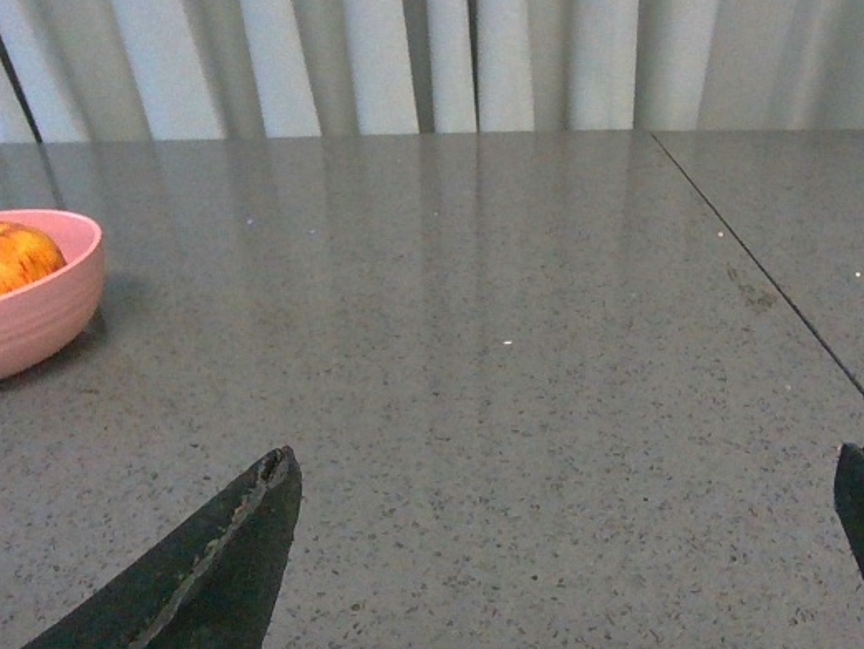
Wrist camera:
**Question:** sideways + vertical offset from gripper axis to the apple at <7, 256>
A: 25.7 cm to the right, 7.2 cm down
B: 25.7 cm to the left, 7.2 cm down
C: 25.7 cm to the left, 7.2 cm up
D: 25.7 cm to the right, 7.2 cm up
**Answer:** B: 25.7 cm to the left, 7.2 cm down

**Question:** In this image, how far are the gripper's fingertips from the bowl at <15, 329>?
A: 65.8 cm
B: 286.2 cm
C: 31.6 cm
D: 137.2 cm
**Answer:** C: 31.6 cm

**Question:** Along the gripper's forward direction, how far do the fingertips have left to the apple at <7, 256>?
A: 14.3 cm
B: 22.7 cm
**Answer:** B: 22.7 cm

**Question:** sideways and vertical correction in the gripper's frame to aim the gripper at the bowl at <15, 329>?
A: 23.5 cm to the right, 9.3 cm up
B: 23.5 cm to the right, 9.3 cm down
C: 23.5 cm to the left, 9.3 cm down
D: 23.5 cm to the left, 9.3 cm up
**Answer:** C: 23.5 cm to the left, 9.3 cm down

